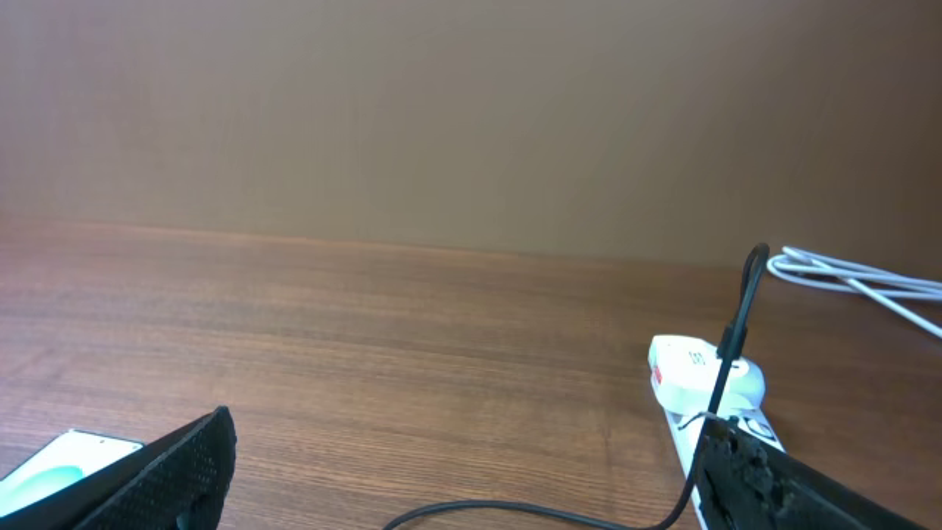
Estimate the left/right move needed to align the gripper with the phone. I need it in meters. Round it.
left: 0.26
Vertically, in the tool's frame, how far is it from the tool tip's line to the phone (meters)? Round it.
down: 0.17
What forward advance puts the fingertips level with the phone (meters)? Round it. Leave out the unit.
0.16
